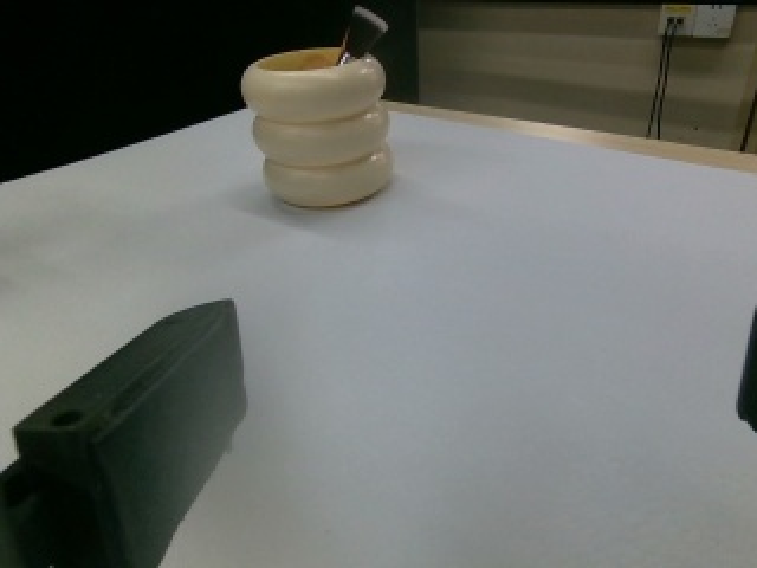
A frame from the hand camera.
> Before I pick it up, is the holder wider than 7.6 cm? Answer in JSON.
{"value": true}
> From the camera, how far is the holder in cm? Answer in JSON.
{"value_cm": 35}
